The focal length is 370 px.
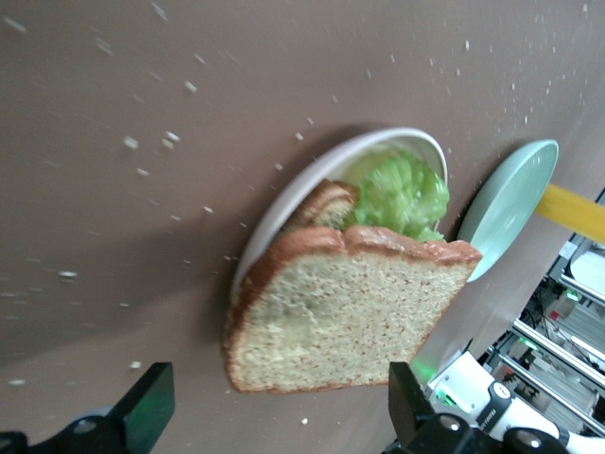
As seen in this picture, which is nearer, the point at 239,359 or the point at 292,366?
the point at 239,359

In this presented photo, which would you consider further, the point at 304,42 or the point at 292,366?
the point at 292,366

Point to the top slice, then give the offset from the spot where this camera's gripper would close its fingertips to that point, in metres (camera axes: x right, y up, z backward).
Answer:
(350,317), offset (0.036, 0.013, -0.047)

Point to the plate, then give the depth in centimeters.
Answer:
(284, 203), 19.3 centimeters

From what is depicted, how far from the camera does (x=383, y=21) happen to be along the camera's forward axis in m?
0.196

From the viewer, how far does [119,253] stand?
0.162 metres

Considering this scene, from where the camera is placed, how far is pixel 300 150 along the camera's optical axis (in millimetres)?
203

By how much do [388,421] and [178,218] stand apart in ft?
2.506

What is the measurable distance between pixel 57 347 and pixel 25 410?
0.121ft

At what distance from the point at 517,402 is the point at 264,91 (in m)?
0.954

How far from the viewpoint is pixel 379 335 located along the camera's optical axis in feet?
0.770

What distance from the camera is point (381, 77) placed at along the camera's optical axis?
0.217 metres

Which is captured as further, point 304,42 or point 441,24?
point 441,24

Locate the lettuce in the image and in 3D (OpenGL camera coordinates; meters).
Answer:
[401, 193], at (0.059, 0.023, -0.224)

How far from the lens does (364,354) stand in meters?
0.241

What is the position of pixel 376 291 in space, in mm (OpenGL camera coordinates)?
(40, -34, -207)

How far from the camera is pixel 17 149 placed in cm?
11.9

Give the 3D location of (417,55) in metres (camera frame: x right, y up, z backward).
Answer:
(0.070, 0.110, -0.228)

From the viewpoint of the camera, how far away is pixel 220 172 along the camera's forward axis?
176mm

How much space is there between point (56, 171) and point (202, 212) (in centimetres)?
6.5
